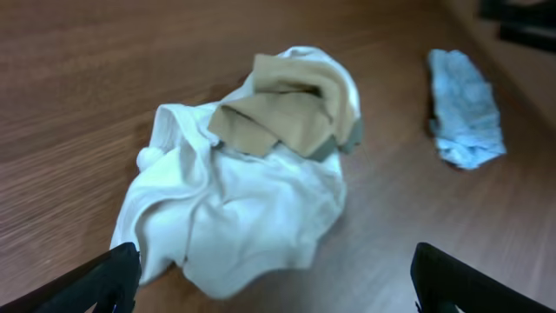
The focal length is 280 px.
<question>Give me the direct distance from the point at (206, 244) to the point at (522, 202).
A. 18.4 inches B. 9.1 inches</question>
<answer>A. 18.4 inches</answer>
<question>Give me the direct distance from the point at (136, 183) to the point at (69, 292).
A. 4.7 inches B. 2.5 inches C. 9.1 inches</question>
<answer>A. 4.7 inches</answer>
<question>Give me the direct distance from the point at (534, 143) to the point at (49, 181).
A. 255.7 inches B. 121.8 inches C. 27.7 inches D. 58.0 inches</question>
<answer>C. 27.7 inches</answer>
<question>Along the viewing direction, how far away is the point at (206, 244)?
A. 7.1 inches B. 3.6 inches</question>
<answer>A. 7.1 inches</answer>
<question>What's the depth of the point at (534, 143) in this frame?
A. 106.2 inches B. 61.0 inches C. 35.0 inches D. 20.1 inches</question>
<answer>D. 20.1 inches</answer>
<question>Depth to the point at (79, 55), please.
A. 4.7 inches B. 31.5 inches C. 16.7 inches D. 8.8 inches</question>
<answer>D. 8.8 inches</answer>
